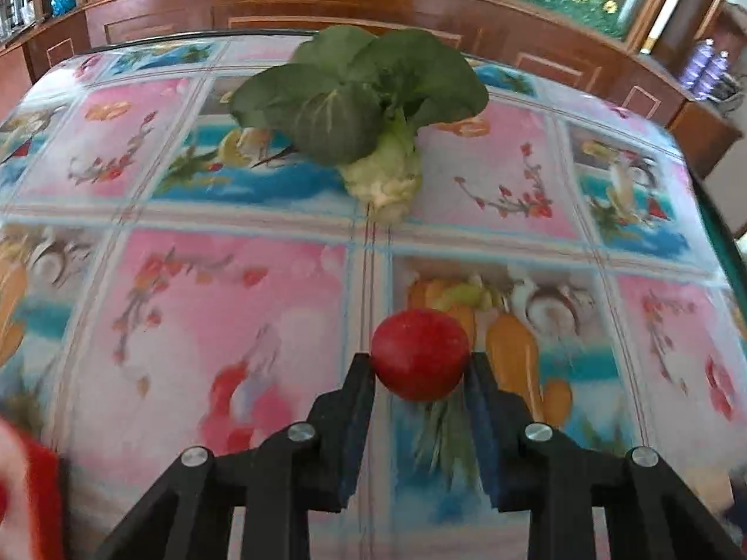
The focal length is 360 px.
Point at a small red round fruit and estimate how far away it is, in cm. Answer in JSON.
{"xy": [419, 355], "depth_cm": 10.8}
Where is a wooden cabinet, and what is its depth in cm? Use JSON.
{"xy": [364, 4], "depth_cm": 76.1}
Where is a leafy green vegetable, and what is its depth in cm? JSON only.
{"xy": [359, 112], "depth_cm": 15.5}
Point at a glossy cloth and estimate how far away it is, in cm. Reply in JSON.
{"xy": [218, 312], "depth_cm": 13.9}
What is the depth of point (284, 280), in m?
0.156
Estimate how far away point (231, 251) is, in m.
0.158
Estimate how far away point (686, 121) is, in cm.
89.1
